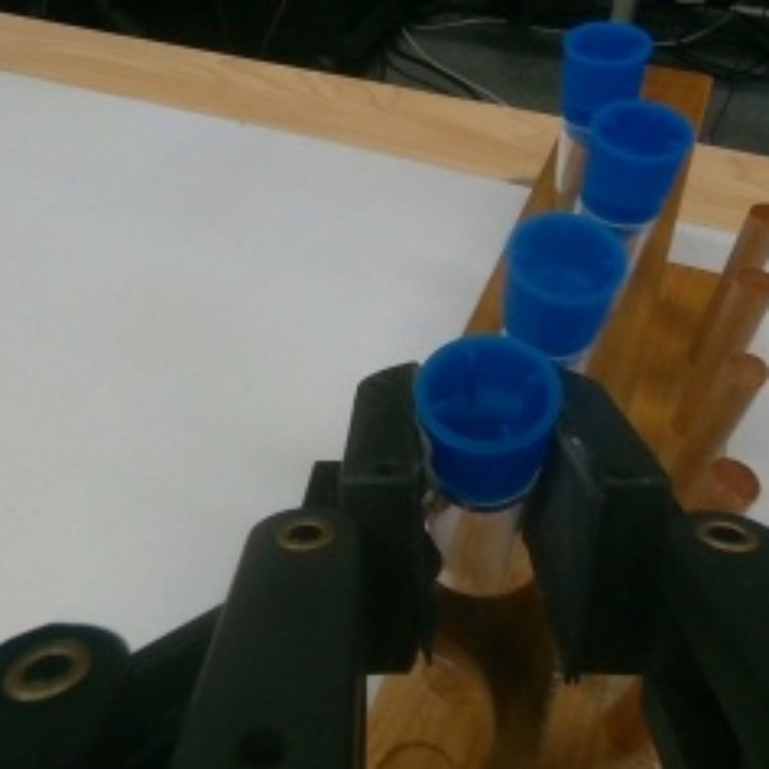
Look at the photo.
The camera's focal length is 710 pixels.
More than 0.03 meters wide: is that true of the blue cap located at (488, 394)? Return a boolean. false
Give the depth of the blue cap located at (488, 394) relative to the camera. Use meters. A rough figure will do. I'd estimate 0.09 meters.
